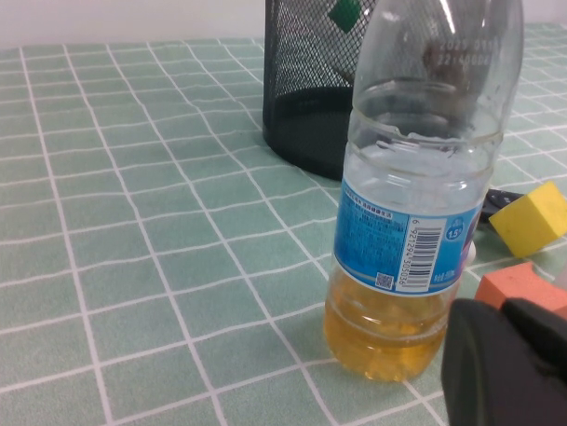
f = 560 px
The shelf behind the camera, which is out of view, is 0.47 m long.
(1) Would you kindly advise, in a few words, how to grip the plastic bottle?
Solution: Gently, keeping it upright.
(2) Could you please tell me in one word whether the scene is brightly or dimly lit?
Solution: Brightly
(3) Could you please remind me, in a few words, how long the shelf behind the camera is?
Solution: It is 0.47 m long.
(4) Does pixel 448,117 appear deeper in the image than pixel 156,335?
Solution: No
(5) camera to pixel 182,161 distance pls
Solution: Approx. 470 mm
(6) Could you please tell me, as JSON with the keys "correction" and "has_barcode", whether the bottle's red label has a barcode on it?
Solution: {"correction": "The label is blue, not red.", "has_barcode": true}
